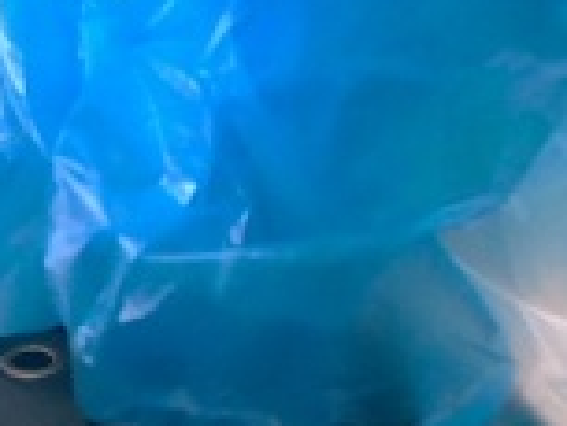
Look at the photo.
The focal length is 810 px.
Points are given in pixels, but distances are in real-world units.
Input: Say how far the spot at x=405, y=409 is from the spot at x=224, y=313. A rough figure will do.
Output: They're about 0.02 meters apart.
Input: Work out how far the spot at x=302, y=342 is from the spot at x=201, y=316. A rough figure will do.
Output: Looks like 0.01 meters.
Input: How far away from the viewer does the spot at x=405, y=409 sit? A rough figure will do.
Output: Looks like 0.07 meters.
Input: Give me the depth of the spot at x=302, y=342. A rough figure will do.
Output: About 0.07 meters from the camera.
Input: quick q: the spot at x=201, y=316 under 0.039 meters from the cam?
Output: Nope
